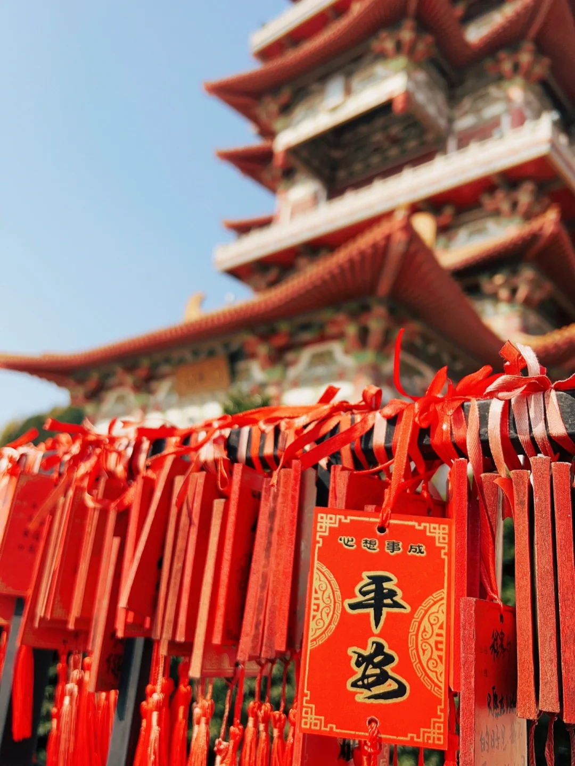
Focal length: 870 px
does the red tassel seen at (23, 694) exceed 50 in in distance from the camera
nope
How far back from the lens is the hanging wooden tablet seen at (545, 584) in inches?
It's roughly 15.4 in from the lens.
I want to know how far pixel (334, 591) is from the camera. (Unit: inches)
Its depth is about 16.5 in.
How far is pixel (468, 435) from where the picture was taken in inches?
About 17.0 in from the camera.
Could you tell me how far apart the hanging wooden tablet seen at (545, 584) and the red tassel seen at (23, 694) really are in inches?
Around 14.8 in, point to point.
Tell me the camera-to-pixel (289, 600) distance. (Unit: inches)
Around 17.4 in.
